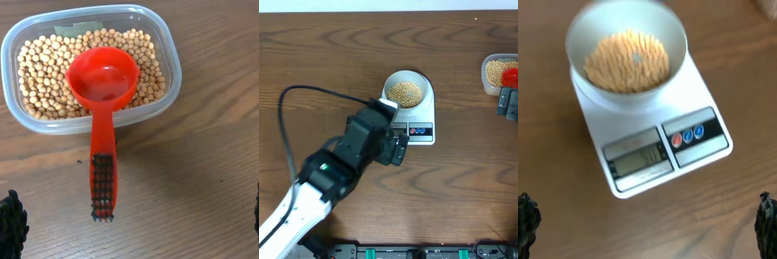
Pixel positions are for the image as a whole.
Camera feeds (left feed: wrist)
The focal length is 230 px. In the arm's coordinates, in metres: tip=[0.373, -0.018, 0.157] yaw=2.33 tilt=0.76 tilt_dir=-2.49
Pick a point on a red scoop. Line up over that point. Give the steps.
Red scoop: pixel (101, 86)
Where the gripper would land: (118, 209)
Gap right in the image ≈ -0.022 m
Gap up in the image ≈ 0.119 m
Image right, in the arm's axes = (cos(yaw), sin(yaw)) = (cos(2.33), sin(2.33)) = (-0.688, 0.725)
Image up, in the arm's axes = (-sin(yaw), cos(yaw)) = (-0.725, -0.688)
Move = gap right · image right + gap up · image up = -0.022 · (-0.688, 0.725) + 0.119 · (-0.725, -0.688) = (-0.071, -0.098) m
Goal = tip + move = (0.373, -0.018) + (-0.071, -0.098) = (0.302, -0.116) m
Distance to move = √((-0.071)² + (-0.098)²) = 0.121 m
Lined up to begin with (within 0.02 m)? 0.121 ≥ 0.02, so no
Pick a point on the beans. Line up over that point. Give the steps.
Beans: pixel (39, 68)
Where the gripper would land: (118, 209)
Gap right in the image ≈ -0.082 m
Gap up in the image ≈ 0.127 m
Image right, in the arm's axes = (cos(yaw), sin(yaw)) = (cos(2.33), sin(2.33)) = (-0.688, 0.725)
Image up, in the arm's axes = (-sin(yaw), cos(yaw)) = (-0.725, -0.688)
Move = gap right · image right + gap up · image up = -0.082 · (-0.688, 0.725) + 0.127 · (-0.725, -0.688) = (-0.036, -0.147) m
Goal = tip + move = (0.373, -0.018) + (-0.036, -0.147) = (0.337, -0.165) m
Distance to move = √((-0.036)² + (-0.147)²) = 0.151 m
Lined up to begin with (within 0.02 m)? 0.151 ≥ 0.02, so no
